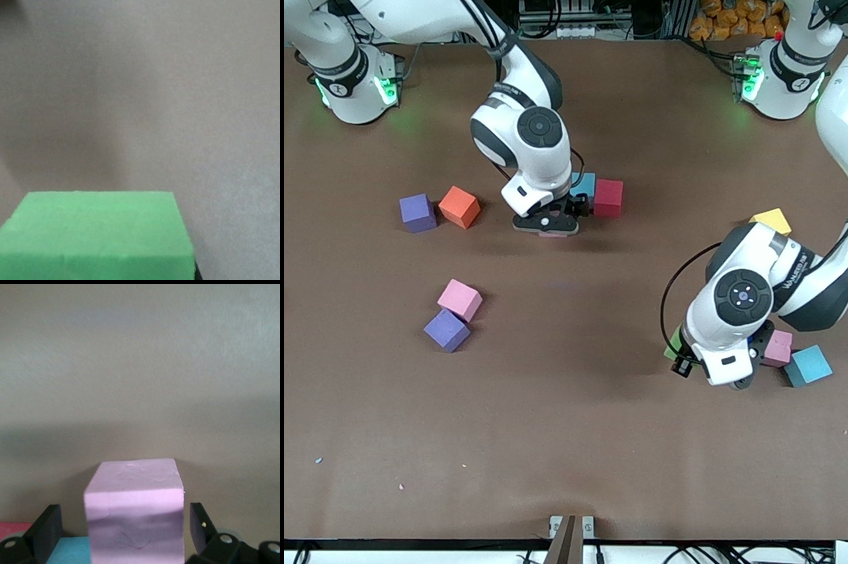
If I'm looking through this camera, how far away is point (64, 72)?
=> 24.0 cm
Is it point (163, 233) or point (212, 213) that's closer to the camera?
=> point (163, 233)
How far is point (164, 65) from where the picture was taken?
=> 23.8 cm
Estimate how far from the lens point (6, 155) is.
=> 25.0 cm
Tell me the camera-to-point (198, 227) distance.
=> 25.7 cm
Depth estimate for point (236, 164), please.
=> 24.9 cm
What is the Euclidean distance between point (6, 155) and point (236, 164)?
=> 14.1 cm
